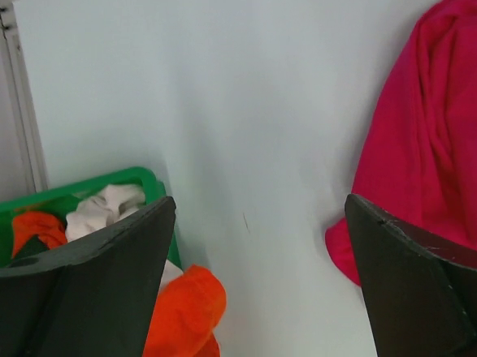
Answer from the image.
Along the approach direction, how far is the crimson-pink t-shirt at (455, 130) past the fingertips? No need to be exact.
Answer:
136 mm
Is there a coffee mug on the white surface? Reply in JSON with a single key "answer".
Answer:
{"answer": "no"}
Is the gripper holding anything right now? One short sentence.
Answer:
There's nothing held between the gripper's fingers.
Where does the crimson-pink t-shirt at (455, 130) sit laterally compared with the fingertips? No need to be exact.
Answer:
Right by 187 mm
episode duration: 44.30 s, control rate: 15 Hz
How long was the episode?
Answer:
44.30 s
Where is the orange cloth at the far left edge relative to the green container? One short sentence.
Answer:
It is inside the green container, next to some whitish cloth.
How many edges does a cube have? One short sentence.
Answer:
A cube has 12 edges.
